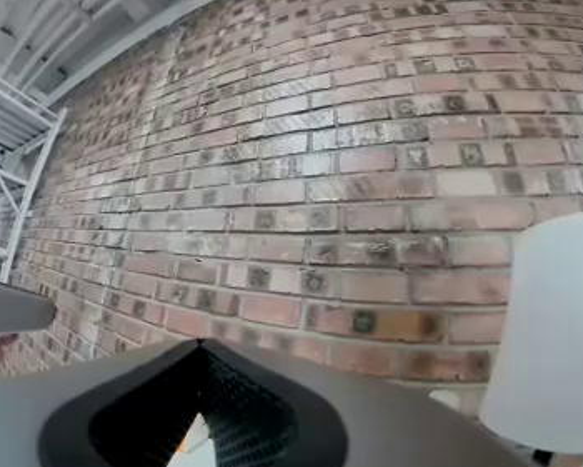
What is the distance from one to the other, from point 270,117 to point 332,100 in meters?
0.156

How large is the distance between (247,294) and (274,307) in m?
0.062

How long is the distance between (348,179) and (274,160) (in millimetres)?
173

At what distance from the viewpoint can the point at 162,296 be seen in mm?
548

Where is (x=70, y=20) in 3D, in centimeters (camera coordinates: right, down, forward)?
(-135.3, -147.5, 91.6)

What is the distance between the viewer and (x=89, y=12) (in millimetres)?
888

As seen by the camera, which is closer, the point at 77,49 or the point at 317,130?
the point at 317,130

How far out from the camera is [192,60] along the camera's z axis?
78.6cm

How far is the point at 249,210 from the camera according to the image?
21.82 inches

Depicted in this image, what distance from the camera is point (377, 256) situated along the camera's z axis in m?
0.466

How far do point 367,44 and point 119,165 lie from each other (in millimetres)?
883

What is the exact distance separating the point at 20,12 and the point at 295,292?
2.691m

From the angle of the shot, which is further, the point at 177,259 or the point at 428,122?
the point at 177,259

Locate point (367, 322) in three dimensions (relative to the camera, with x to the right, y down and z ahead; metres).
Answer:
(0.133, 0.150, 0.439)

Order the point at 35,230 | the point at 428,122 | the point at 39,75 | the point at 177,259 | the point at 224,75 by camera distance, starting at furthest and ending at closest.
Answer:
1. the point at 39,75
2. the point at 35,230
3. the point at 224,75
4. the point at 177,259
5. the point at 428,122

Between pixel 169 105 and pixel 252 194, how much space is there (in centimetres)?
52.3

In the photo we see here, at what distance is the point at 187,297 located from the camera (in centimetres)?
53.1

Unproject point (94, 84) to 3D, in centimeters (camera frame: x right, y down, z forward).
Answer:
(-114.4, -93.9, 106.6)

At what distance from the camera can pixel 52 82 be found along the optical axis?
56.91 inches

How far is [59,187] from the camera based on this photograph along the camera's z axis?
0.851 m

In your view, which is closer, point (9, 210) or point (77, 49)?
point (9, 210)

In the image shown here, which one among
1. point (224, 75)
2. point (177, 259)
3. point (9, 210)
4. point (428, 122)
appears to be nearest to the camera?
point (428, 122)

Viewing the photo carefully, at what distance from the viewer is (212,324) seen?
1.644 feet
